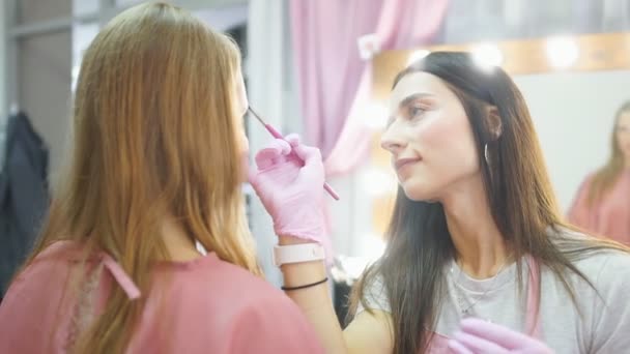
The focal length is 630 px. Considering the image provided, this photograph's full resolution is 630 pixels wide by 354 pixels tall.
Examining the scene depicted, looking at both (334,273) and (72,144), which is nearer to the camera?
(72,144)

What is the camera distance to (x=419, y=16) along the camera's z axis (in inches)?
59.4

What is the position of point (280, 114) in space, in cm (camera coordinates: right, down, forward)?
(-8, -15, 155)

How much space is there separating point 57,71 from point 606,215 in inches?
94.9

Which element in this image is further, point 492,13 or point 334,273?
point 492,13

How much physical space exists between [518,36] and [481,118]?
24.7 inches

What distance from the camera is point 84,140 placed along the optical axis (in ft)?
2.49

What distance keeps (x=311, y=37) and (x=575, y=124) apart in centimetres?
66

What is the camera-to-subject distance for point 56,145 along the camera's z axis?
9.18 feet

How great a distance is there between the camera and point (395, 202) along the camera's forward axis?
42.2 inches

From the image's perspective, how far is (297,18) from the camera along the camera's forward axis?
1598mm

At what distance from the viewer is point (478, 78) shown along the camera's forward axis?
0.95 meters

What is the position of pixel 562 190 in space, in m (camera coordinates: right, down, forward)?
(0.50, 0.03, 1.29)

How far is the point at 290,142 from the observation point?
0.95 m

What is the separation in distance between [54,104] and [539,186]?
2.43 m

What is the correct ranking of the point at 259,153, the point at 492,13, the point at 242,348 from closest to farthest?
the point at 242,348, the point at 259,153, the point at 492,13

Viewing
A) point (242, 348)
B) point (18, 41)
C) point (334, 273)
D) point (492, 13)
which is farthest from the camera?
point (18, 41)

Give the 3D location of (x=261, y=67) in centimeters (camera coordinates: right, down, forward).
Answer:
(-13, -27, 158)

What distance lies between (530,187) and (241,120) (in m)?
0.44

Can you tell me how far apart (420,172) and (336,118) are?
590 mm

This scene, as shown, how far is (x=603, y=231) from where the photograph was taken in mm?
1273

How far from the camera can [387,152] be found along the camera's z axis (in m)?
1.23
